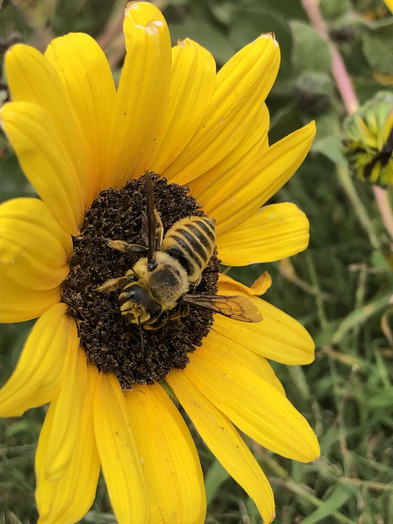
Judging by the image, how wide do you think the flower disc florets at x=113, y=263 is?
1.2 inches, roughly.
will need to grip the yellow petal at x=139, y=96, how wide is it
roughly 0.3 inches
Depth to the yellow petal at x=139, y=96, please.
4.6 inches or so.
